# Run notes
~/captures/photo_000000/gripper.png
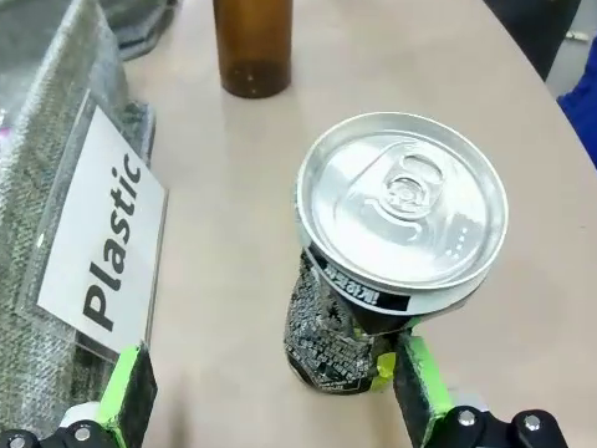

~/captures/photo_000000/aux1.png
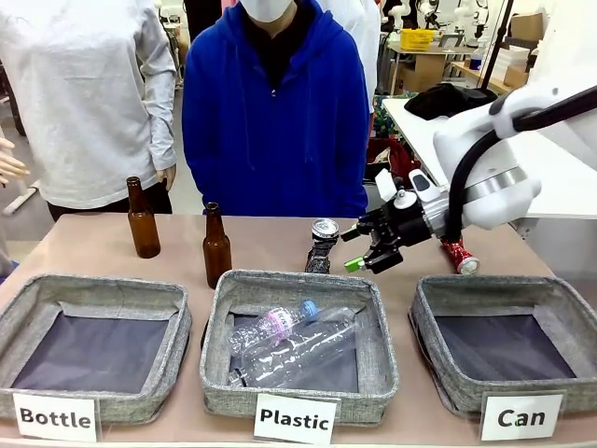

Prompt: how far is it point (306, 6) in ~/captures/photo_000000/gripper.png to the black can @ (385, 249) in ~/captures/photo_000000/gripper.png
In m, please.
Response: Just about 0.374 metres.

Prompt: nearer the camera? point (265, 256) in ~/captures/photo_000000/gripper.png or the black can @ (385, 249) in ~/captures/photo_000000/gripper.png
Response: Should be the black can @ (385, 249) in ~/captures/photo_000000/gripper.png.

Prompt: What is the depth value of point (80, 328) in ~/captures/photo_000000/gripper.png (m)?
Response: About 0.161 metres.

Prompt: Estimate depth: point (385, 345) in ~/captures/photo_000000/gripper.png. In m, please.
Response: The depth is 0.166 metres.

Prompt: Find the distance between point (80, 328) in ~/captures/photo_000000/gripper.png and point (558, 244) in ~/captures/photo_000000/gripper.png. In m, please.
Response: approx 0.276 metres

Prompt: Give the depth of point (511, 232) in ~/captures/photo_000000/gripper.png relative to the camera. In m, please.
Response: About 0.265 metres.

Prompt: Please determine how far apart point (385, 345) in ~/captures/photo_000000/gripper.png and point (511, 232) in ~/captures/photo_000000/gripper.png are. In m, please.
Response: Best guess: 0.148 metres.

